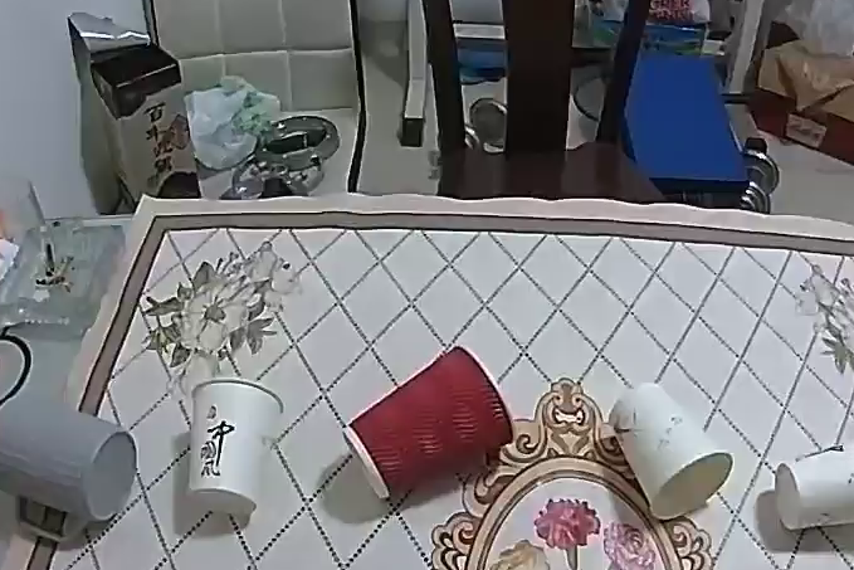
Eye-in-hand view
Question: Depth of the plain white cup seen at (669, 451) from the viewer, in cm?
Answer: Close to 52.6 centimetres.

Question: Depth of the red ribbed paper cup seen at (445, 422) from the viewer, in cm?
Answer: Close to 55.1 centimetres.

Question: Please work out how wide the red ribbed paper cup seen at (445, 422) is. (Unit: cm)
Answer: Around 7.8 centimetres, I'd say.

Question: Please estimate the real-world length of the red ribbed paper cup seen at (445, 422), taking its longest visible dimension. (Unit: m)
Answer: 0.113 metres, roughly.

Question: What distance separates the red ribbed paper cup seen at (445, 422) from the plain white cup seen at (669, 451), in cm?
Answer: roughly 16.4 centimetres

